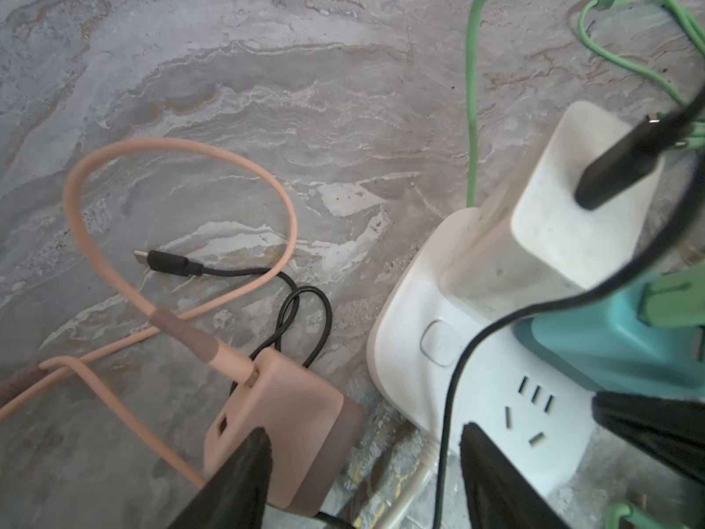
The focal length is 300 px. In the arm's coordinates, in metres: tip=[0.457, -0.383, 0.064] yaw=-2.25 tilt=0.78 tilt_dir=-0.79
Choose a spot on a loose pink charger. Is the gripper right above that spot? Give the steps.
Loose pink charger: at (288, 412)
Going straight down, the gripper lands at: (357, 431)
Error right in the picture ≈ -0.025 m
Error up in the picture ≈ 0.007 m
Picture right, in the arm's axes = (cos(yaw), sin(yaw)) = (cos(-2.25), sin(-2.25)) = (-0.628, -0.778)
Picture up, in the arm's axes = (-sin(yaw), cos(yaw)) = (0.778, -0.628)
Move = error right · picture right + error up · picture up = -0.025 · (-0.628, -0.778) + 0.007 · (0.778, -0.628) = (0.021, 0.015) m
Target = tip + move = (0.457, -0.383) + (0.021, 0.015) = (0.478, -0.368) m
Distance to move = √(0.021² + 0.015²) = 0.026 m
Lined up (within 0.02 m)? 0.026 ≥ 0.02, so no
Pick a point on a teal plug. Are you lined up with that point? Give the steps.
Teal plug: at (614, 348)
Going straight down, the gripper lands at: (357, 431)
Error right in the picture ≈ 0.074 m
Error up in the picture ≈ 0.025 m
Picture right, in the arm's axes = (cos(yaw), sin(yaw)) = (cos(-2.25), sin(-2.25)) = (-0.628, -0.778)
Picture up, in the arm's axes = (-sin(yaw), cos(yaw)) = (0.778, -0.628)
Move = error right · picture right + error up · picture up = 0.074 · (-0.628, -0.778) + 0.025 · (0.778, -0.628) = (-0.027, -0.073) m
Target = tip + move = (0.457, -0.383) + (-0.027, -0.073) = (0.430, -0.456) m
Distance to move = √((-0.027)² + (-0.073)²) = 0.078 m
Lined up (within 0.02 m)? 0.078 ≥ 0.02, so no
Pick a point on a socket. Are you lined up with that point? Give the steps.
Socket: at (407, 366)
Going straight down, the gripper lands at: (357, 431)
Error right in the picture ≈ 0.020 m
Error up in the picture ≈ 0.021 m
Picture right, in the arm's axes = (cos(yaw), sin(yaw)) = (cos(-2.25), sin(-2.25)) = (-0.628, -0.778)
Picture up, in the arm's axes = (-sin(yaw), cos(yaw)) = (0.778, -0.628)
Move = error right · picture right + error up · picture up = 0.020 · (-0.628, -0.778) + 0.021 · (0.778, -0.628) = (0.004, -0.029) m
Target = tip + move = (0.457, -0.383) + (0.004, -0.029) = (0.461, -0.412) m
Distance to move = √(0.004² + (-0.029)²) = 0.029 m
Lined up (within 0.02 m)? 0.029 ≥ 0.02, so no
